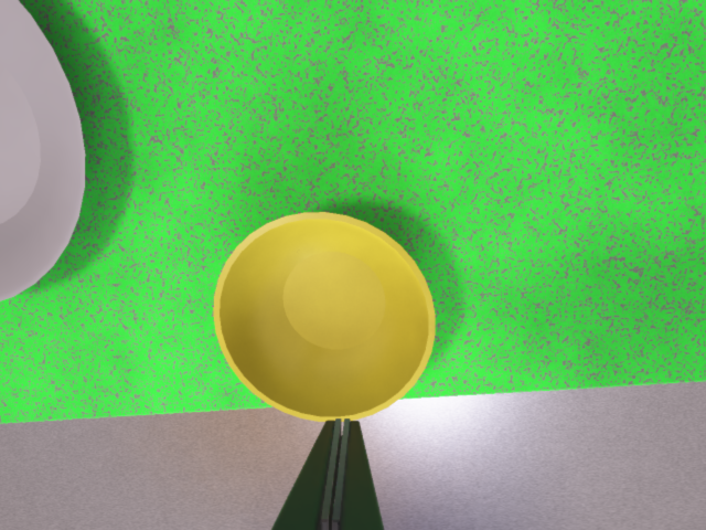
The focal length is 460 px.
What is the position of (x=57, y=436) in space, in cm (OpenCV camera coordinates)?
(-78.9, 46.1, 127.4)

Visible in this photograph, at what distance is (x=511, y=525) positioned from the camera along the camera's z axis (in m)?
1.16

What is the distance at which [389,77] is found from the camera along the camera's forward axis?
215 millimetres

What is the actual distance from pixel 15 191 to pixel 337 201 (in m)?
0.17

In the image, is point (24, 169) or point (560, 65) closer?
point (560, 65)

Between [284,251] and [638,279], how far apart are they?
0.584 ft

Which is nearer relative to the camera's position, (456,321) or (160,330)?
(456,321)

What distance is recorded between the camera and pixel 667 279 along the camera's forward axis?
0.22 metres

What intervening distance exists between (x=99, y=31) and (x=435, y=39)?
0.530ft

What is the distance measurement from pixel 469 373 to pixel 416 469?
1.01m

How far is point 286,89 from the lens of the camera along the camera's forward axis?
0.22 m

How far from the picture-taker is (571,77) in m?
0.20

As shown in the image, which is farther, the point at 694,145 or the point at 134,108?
the point at 134,108

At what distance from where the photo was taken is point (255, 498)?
124.1cm

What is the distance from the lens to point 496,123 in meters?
0.21

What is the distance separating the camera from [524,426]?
107.7cm

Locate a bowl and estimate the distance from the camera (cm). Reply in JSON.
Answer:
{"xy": [324, 317], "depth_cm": 24.8}

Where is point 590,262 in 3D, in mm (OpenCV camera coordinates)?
(119, -1, 224)
